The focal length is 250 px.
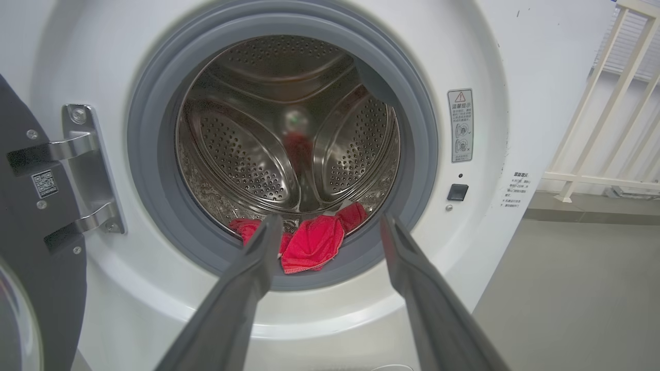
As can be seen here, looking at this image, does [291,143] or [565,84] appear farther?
[291,143]

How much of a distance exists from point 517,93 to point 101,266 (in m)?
0.469

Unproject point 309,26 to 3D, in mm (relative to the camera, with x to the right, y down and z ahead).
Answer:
(-17, -126, 205)

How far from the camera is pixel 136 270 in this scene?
0.287 meters

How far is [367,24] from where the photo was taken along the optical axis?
21.3cm

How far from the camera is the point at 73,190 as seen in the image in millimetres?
208

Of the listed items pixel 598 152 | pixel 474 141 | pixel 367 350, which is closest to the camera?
pixel 474 141

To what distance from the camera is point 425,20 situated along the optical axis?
0.701ft

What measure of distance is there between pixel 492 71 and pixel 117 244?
0.428m

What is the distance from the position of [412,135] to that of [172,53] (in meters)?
0.233

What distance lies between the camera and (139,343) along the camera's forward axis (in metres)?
0.318

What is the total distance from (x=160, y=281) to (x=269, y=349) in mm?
176

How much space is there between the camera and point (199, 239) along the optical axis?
0.958 ft

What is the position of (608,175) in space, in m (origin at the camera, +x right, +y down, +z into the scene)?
(1.530, -0.024, 1.300)

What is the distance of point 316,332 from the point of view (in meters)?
0.353

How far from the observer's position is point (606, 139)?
1194mm

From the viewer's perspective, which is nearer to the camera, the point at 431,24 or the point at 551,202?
the point at 431,24
